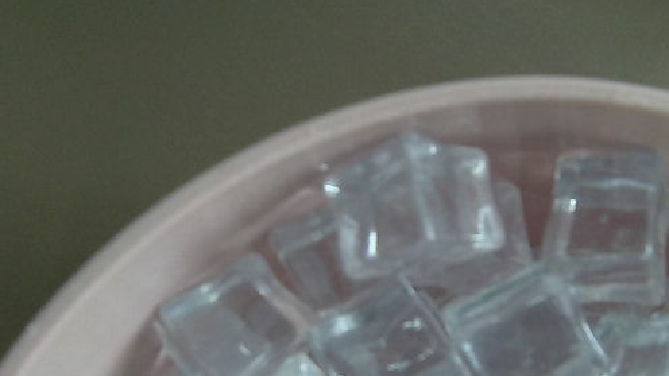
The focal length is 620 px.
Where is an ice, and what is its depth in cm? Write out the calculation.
Location: (595, 181)
Edges: (548, 220), (668, 230)
Size in pixels = sqrt((668 - 548)^2 + (230 - 220)^2) = 120 px
Physical size ≈ 2.4 cm
Distance = focal length * physical size / size in pixels = 620 * 2.4 / 120 = 12.4 cm
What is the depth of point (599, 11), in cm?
19.7
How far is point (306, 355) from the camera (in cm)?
12.8
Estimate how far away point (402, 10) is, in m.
0.189
